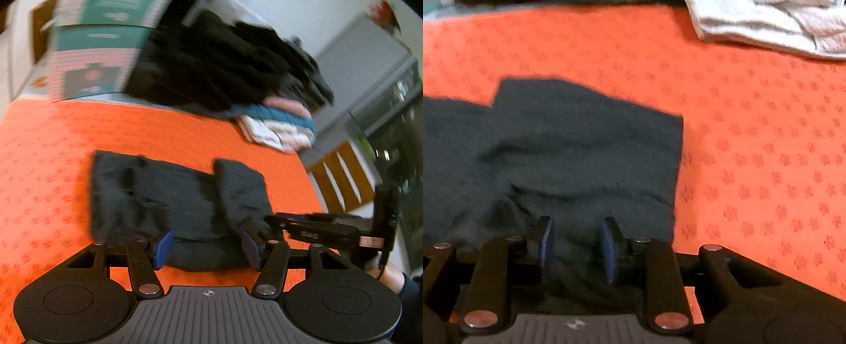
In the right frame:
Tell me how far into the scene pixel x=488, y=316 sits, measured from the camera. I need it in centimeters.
It's 5.5 cm away.

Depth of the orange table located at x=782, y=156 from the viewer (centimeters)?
I'd estimate 26.8 cm.

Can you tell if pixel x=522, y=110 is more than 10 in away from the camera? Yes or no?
No

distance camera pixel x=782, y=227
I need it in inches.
Somewhere near 9.4 in.

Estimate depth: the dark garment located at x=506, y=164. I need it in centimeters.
Approximately 19.1 cm.

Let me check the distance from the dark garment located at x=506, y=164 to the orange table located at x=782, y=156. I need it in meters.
roughly 0.224 m

